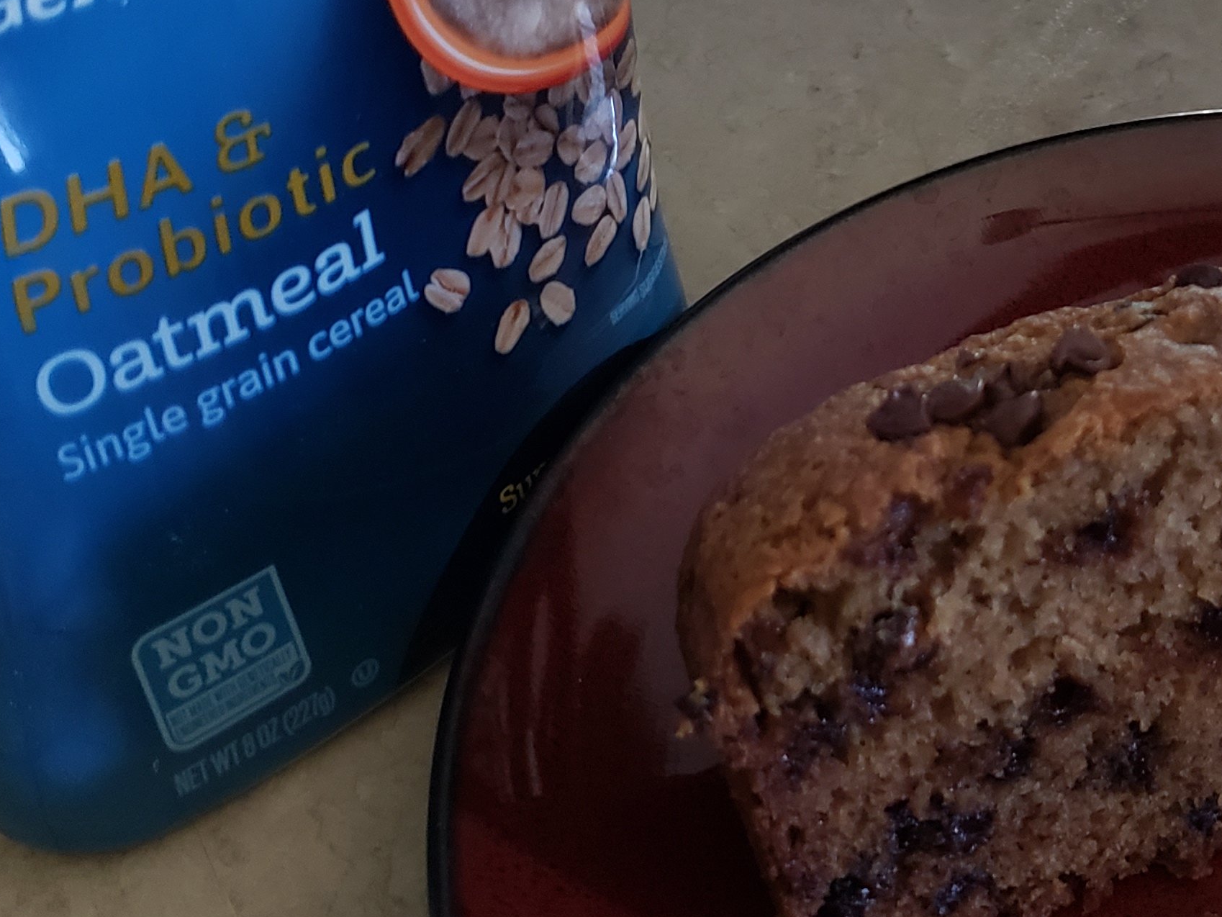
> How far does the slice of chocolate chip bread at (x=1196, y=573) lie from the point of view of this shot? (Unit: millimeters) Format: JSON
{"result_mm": 290}
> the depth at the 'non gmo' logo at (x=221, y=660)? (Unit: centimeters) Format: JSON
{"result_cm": 29.8}
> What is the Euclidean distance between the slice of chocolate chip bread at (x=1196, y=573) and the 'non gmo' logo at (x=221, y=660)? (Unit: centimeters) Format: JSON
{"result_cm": 9.7}
